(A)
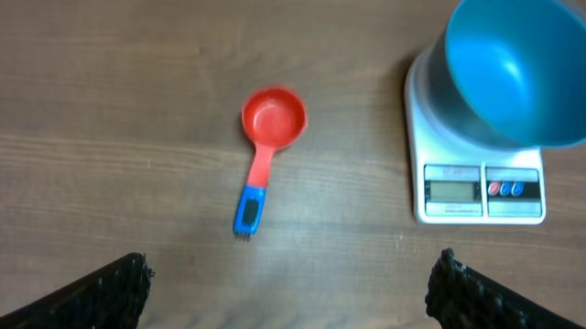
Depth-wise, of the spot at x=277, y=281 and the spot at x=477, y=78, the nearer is the spot at x=277, y=281.
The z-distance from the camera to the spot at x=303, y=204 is three hundred eleven millimetres.
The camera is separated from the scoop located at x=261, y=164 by two hundred ninety-one millimetres.
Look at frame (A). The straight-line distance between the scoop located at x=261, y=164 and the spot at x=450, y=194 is two hundred four millimetres.
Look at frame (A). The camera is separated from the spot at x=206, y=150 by three hundred eleven millimetres.
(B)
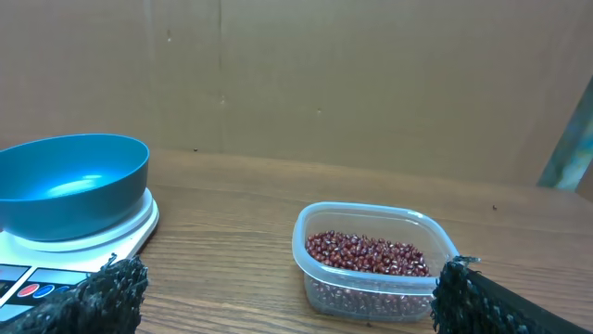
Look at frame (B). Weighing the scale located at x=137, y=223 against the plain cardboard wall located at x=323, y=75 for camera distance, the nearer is the scale.
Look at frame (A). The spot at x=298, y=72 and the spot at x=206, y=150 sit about one hundred forty millimetres from each other.
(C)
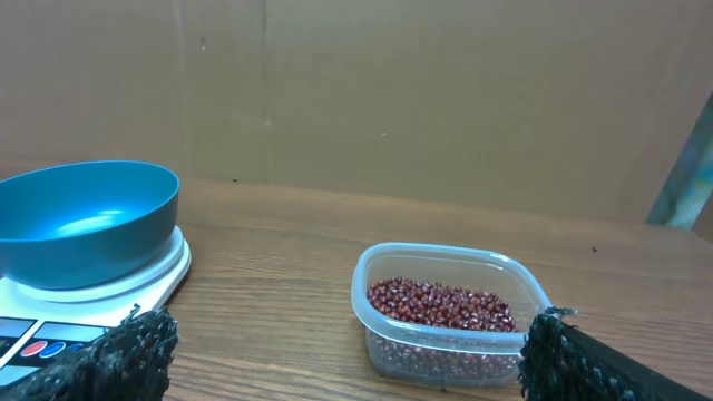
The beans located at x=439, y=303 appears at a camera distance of three hundred twenty-six millimetres.
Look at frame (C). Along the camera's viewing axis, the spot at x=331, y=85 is five hundred sixty-one millimetres out.
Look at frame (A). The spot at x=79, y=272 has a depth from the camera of two hundred sixty-seven millimetres.
